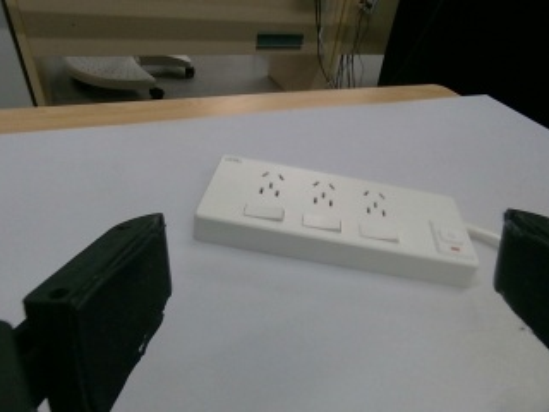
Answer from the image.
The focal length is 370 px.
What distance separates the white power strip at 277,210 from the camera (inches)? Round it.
Approximately 11 in.
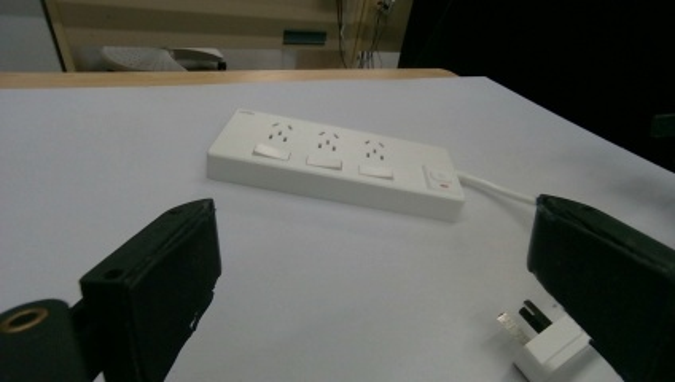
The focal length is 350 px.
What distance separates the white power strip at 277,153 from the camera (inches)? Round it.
Approximately 11 in.
